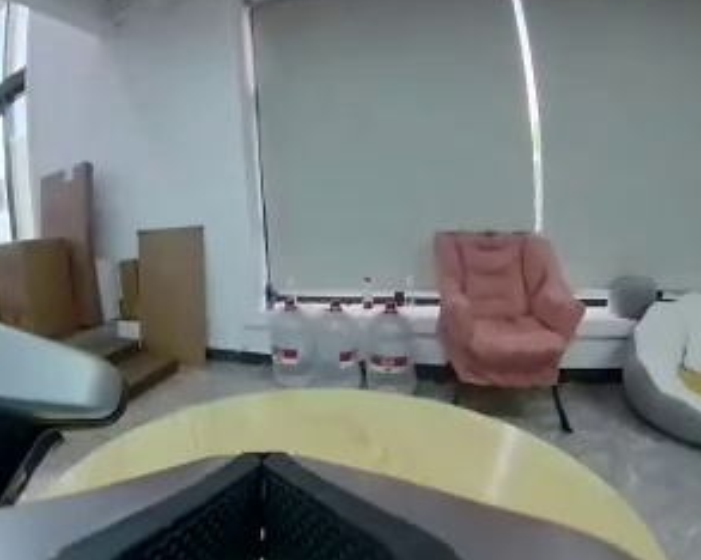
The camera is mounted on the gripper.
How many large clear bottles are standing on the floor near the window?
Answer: Three bottles
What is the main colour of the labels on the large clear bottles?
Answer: Red
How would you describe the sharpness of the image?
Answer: The image is somewhat soft and blurry, with little fine detail visible.
What's the range from the camera to the table at <455, 436>?
Answer: 1.4 feet
I want to know how far the pink armchair at <503, 307> is from the camera.
Answer: 6.0 feet
